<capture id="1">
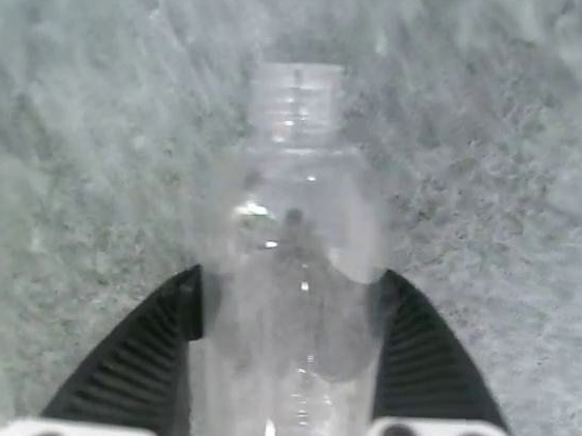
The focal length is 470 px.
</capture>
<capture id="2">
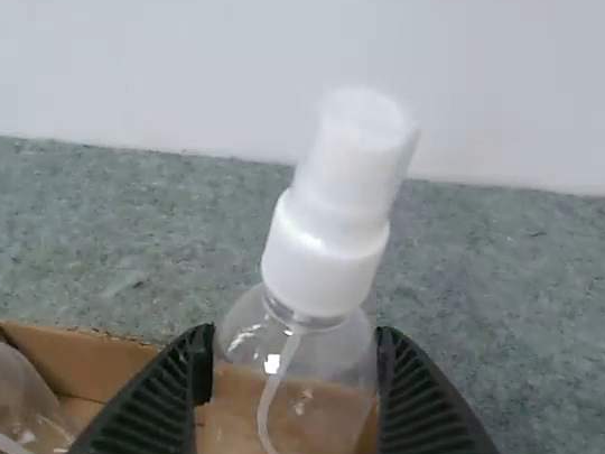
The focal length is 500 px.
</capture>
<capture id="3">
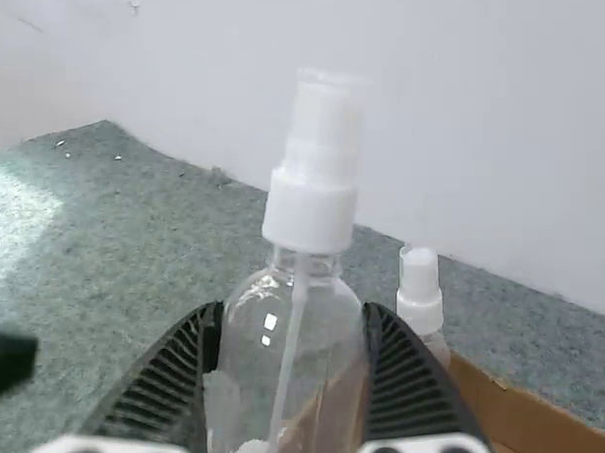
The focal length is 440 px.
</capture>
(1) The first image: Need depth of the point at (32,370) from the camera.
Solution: 13.3 cm.
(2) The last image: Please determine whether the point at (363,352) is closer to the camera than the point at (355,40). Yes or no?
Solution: Yes.
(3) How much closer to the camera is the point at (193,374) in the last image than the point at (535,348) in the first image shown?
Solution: 4.3 cm.
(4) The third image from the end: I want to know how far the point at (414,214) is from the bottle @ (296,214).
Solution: 3.2 cm.
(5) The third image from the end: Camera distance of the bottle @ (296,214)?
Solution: 11.7 cm.
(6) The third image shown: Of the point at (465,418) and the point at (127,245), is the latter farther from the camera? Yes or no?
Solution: Yes.
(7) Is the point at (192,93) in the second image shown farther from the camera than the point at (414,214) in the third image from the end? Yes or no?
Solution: Yes.
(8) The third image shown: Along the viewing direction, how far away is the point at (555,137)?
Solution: 44.2 cm.
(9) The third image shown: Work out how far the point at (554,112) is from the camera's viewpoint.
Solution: 43.2 cm.
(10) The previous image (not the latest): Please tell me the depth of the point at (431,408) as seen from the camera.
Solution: 9.5 cm.
